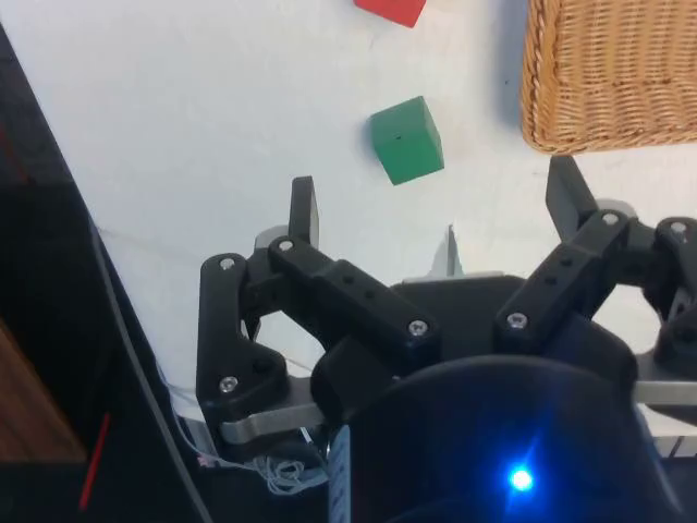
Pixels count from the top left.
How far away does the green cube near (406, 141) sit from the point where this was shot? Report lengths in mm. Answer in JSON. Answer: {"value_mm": 568}
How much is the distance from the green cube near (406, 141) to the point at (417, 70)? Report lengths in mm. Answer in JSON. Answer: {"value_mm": 64}
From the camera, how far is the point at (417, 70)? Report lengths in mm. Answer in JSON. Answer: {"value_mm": 575}
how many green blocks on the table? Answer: There is one green block.
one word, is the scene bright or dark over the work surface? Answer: Bright
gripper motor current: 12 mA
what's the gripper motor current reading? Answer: It's 12 mA.
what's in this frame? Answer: A black two-finger gripper is over a white surface with a green block, part of a red object and a wicker basket in view.
